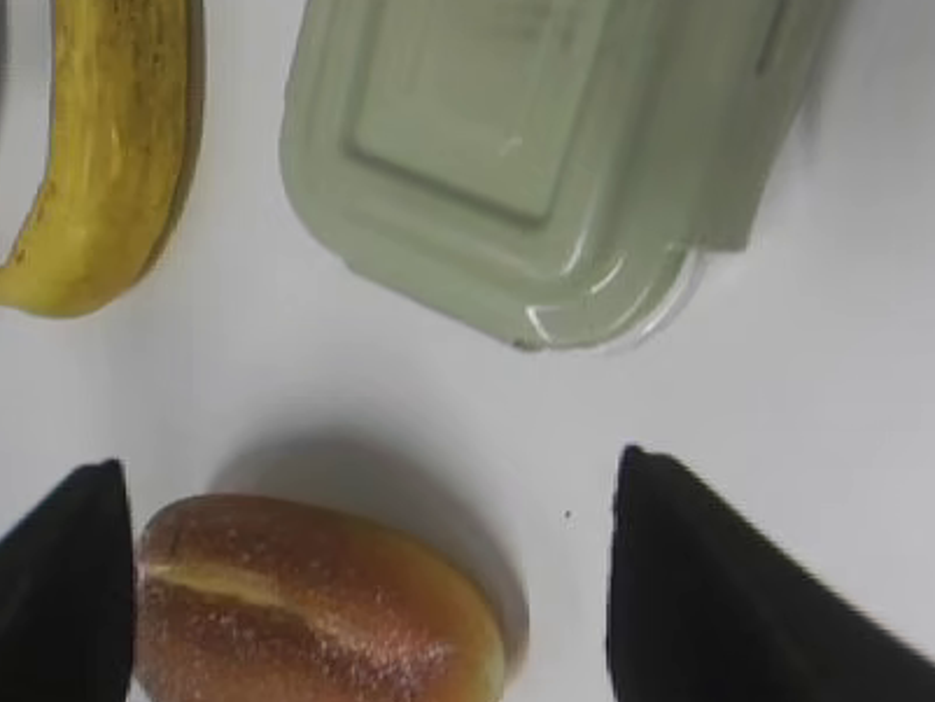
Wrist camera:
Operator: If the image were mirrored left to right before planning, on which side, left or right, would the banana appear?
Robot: right
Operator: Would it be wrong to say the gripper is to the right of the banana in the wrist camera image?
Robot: no
